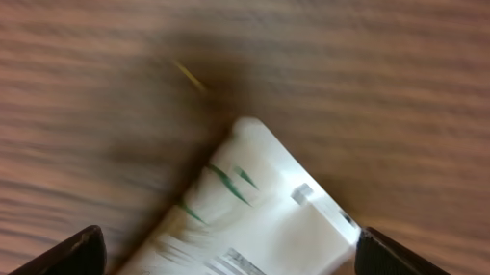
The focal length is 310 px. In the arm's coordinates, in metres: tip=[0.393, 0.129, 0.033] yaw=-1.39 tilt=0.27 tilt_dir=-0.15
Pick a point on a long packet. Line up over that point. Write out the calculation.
Long packet: pixel (256, 236)
Going straight down, the gripper lands at: (221, 198)
Gap right in the image: about 0.015 m
Gap up in the image: about -0.017 m
Image right, in the arm's axes = (cos(yaw), sin(yaw)) = (cos(-1.39), sin(-1.39)) = (0.180, -0.984)
Image up, in the arm's axes = (-sin(yaw), cos(yaw)) = (0.984, 0.180)
Move = gap right * image right + gap up * image up = 0.015 * (0.180, -0.984) + (-0.017) * (0.984, 0.180) = (-0.014, -0.018) m
Goal = tip + move = (0.393, 0.129) + (-0.014, -0.018) = (0.379, 0.111) m
Length of the move = sqrt((-0.014)^2 + (-0.018)^2) = 0.023 m
Lined up to begin with (within 0.02 m)? 0.023 >= 0.02, so no
